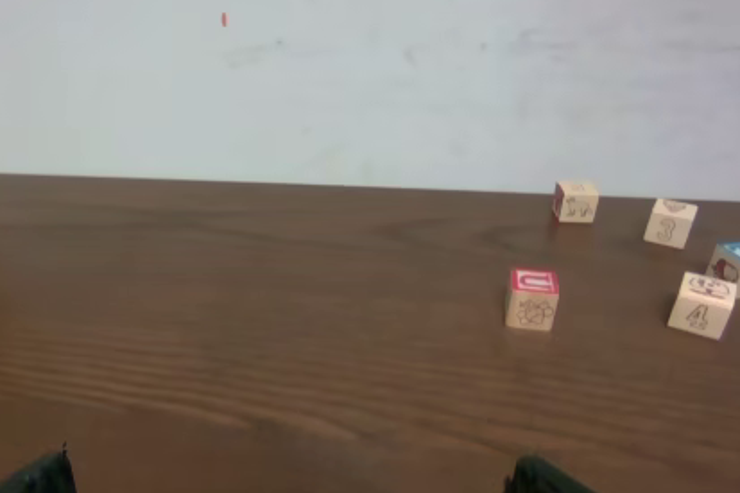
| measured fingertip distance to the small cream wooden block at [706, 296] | 0.38 meters |
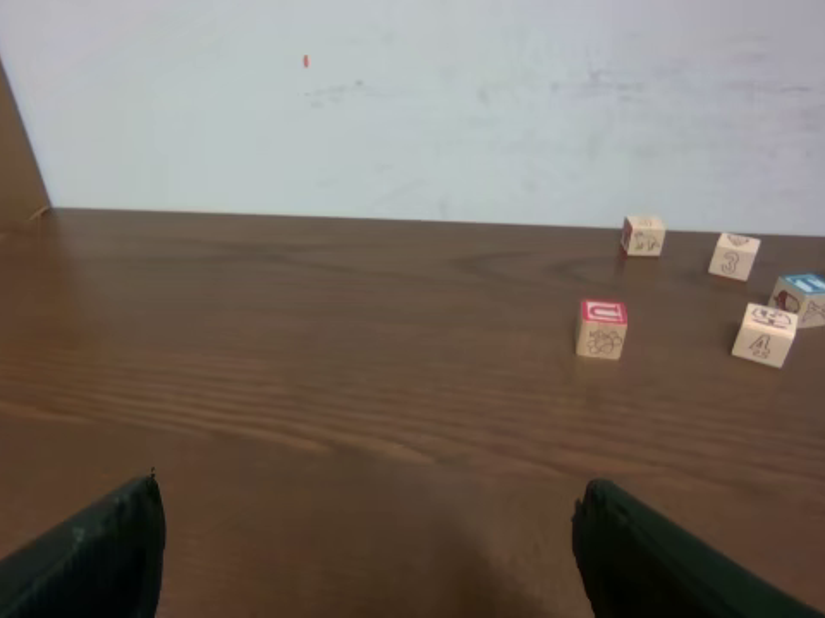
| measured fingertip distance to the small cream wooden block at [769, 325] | 0.38 meters |
